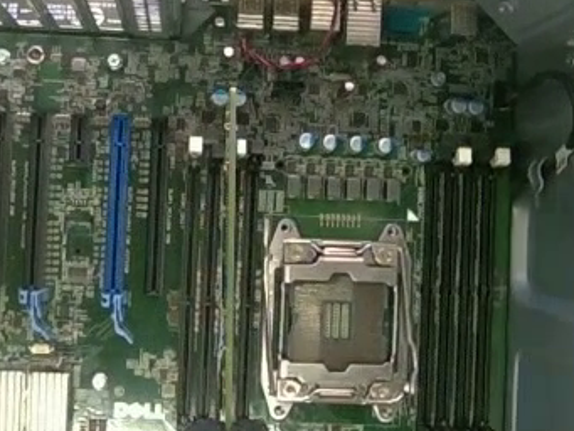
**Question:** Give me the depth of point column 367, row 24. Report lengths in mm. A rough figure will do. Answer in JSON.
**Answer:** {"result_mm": 326}

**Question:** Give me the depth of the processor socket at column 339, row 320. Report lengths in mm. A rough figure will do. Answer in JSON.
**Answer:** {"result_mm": 351}

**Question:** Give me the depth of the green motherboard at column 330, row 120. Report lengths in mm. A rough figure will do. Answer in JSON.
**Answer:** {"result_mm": 353}

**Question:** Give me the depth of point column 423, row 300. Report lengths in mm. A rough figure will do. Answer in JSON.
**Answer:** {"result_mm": 360}

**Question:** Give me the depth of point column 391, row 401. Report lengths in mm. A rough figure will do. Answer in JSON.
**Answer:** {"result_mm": 354}

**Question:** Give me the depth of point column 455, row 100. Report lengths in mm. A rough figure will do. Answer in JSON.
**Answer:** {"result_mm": 360}

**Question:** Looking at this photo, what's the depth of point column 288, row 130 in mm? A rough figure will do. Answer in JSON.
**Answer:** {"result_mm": 350}

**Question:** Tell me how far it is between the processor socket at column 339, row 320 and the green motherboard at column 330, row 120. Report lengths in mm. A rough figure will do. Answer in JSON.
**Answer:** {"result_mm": 104}

